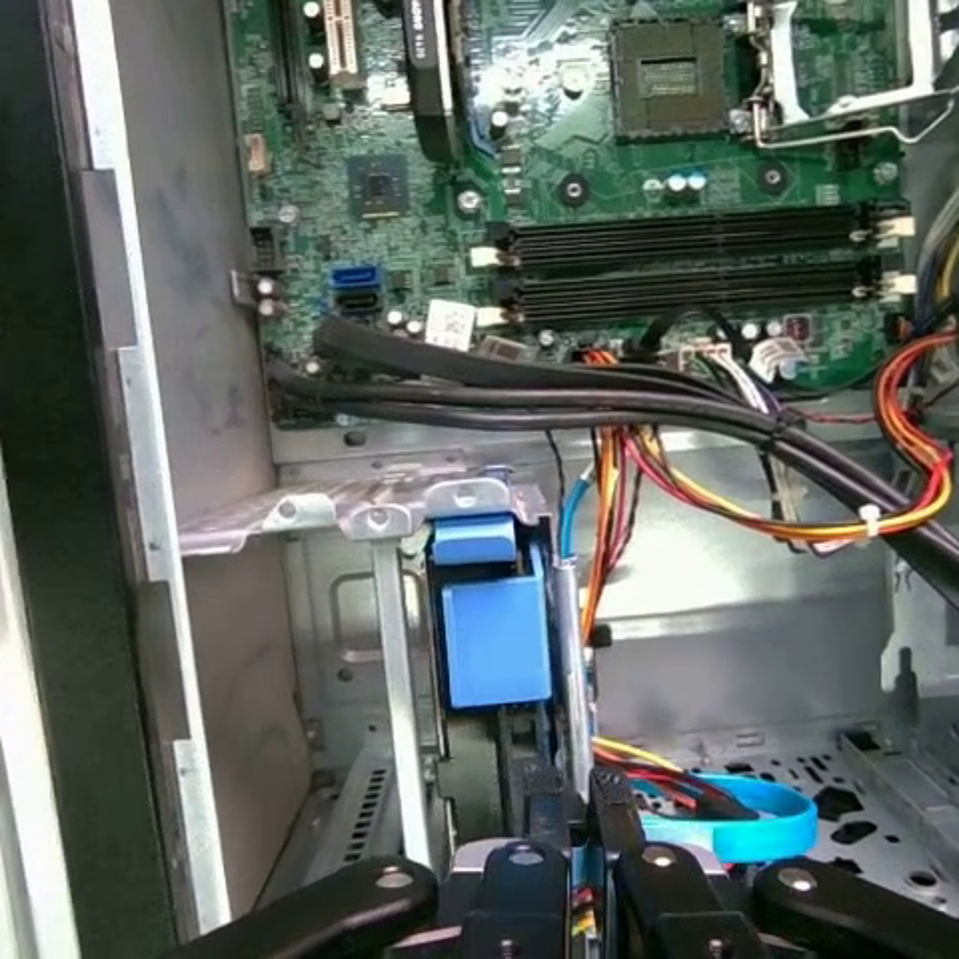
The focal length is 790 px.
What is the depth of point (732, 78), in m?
0.29
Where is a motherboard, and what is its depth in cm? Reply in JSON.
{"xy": [504, 178], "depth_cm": 29.1}
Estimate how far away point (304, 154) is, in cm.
28.6
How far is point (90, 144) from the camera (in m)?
0.14
